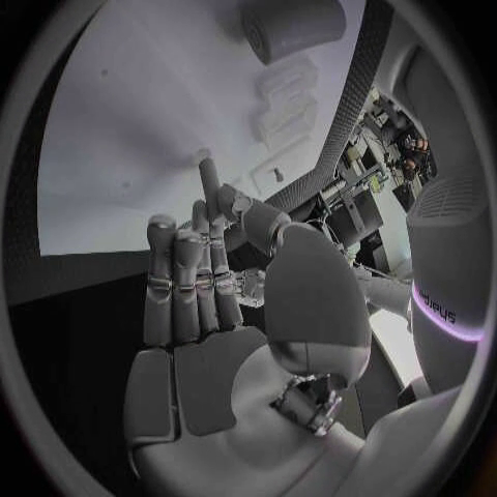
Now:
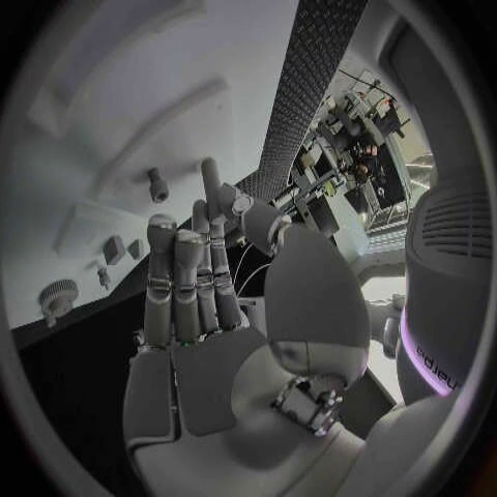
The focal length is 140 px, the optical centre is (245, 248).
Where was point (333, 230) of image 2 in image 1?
[378, 225]
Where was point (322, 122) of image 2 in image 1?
[368, 114]
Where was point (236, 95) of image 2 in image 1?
[311, 138]
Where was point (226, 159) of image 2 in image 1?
[300, 164]
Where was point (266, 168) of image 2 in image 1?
[319, 166]
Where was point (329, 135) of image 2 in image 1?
[375, 127]
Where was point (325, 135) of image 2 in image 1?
[371, 127]
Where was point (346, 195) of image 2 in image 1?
[394, 191]
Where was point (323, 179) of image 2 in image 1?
[368, 173]
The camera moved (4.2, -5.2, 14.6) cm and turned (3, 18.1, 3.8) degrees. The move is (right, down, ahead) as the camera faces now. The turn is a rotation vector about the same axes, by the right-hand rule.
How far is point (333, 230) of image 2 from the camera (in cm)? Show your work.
In image 1: (378, 225)
Lens distortion: too large to triangulate
Depth by eye ≈ 112.7 cm
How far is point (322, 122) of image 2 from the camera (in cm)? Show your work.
In image 1: (368, 114)
Lens distortion: too large to triangulate
Depth by eye ≈ 169.4 cm
